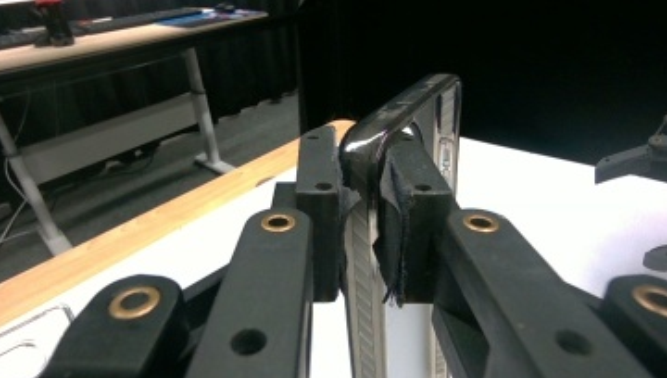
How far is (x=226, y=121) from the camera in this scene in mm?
2491

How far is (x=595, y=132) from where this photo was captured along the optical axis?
1021mm

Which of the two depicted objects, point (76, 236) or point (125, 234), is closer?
point (125, 234)

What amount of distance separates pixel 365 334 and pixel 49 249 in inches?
70.95

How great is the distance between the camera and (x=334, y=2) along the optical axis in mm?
1418

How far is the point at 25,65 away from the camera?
2.972ft

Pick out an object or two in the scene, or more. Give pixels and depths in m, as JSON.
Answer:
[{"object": "phone case", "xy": [364, 304], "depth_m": 0.098}]

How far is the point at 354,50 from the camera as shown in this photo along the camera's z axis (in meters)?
1.56

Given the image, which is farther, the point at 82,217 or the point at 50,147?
the point at 82,217

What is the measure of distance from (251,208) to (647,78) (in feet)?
3.13

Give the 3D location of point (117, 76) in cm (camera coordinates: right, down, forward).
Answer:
(-102.9, -53.5, 188.1)

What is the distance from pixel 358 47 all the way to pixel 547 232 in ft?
4.19

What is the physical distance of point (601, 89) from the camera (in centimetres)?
97.7

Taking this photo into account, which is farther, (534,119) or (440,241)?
(534,119)

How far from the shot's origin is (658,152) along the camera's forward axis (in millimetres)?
303

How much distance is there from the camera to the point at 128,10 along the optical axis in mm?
1710

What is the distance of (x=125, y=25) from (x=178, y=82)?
0.74m

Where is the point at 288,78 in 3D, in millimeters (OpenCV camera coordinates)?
(-308, -748, 2703)
